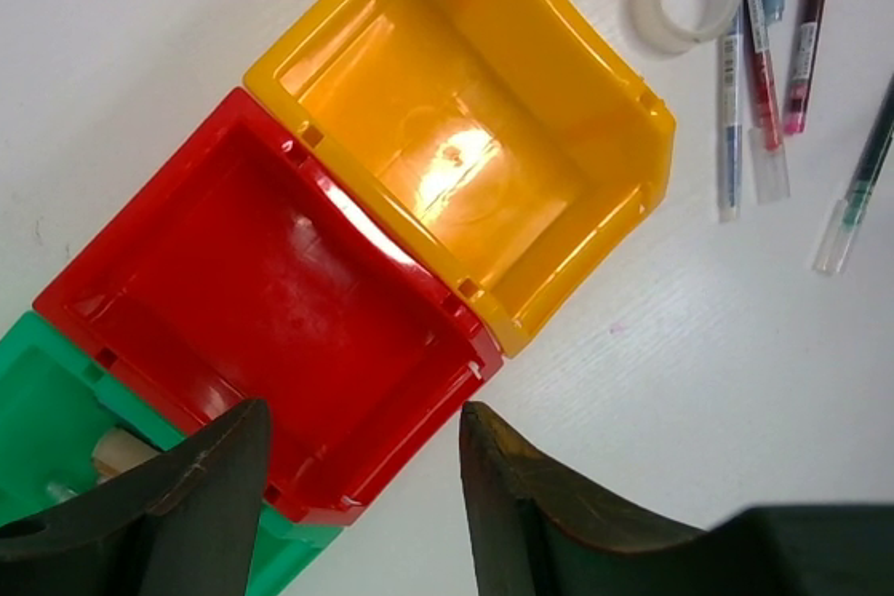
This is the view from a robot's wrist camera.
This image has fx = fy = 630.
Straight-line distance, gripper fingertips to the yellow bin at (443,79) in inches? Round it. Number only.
9
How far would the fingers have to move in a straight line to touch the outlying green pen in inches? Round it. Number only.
14
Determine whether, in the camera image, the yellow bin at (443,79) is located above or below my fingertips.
above
